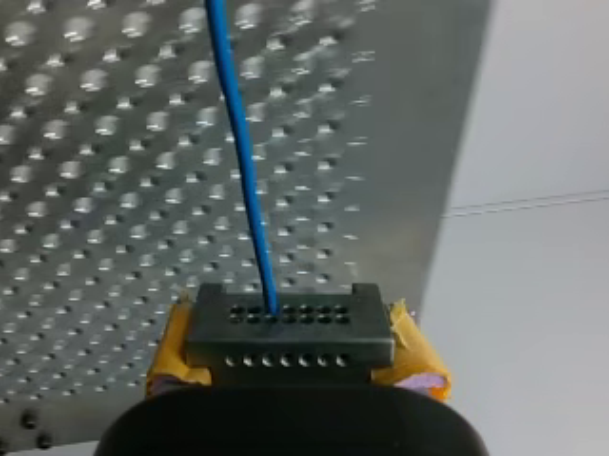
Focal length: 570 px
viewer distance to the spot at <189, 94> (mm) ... 226
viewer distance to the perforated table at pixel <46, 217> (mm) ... 255
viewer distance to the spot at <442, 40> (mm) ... 230
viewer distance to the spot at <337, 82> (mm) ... 235
